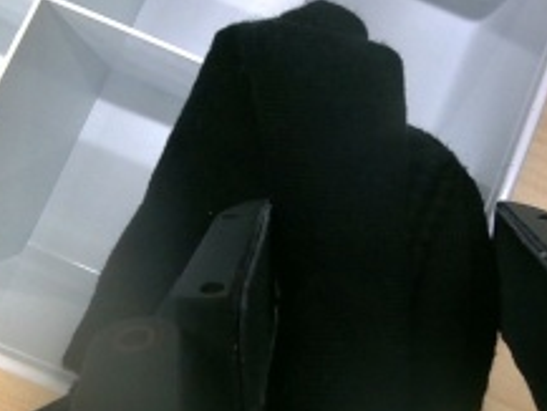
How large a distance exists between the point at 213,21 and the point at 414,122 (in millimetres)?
81

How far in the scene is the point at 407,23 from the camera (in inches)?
7.75

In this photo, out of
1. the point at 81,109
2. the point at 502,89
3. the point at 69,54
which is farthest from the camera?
the point at 81,109

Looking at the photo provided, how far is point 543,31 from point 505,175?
4.0cm

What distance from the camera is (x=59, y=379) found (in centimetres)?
11.3

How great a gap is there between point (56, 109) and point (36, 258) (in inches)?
2.01

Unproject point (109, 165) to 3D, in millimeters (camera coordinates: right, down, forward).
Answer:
(-56, -14, 197)

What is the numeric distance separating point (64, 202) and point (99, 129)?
28mm

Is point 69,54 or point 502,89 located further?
point 69,54

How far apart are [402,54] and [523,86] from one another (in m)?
0.075

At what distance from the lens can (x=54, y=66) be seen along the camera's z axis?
16.5 cm

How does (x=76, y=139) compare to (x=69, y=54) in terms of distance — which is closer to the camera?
(x=69, y=54)

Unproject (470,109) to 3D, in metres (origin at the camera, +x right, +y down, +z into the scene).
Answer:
(0.062, -0.030, 0.168)

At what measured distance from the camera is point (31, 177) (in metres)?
0.180

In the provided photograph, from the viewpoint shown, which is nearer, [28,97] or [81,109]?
[28,97]

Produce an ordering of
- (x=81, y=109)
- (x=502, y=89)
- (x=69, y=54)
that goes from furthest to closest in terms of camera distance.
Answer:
(x=81, y=109) > (x=69, y=54) > (x=502, y=89)

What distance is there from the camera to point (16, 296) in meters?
0.153

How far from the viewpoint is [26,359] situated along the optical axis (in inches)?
4.58

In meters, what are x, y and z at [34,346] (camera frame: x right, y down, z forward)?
(-0.051, 0.030, 0.123)

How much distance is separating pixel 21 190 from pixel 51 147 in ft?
0.054

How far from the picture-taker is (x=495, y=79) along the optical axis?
0.506ft

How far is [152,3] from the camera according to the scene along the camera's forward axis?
0.660ft

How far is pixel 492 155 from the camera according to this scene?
130 mm
